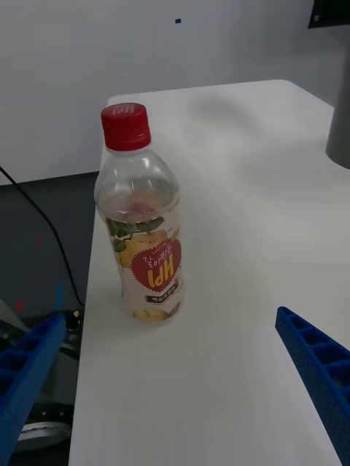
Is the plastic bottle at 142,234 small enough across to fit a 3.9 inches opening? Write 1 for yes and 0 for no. 1
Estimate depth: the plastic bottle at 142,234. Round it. 0.22 meters
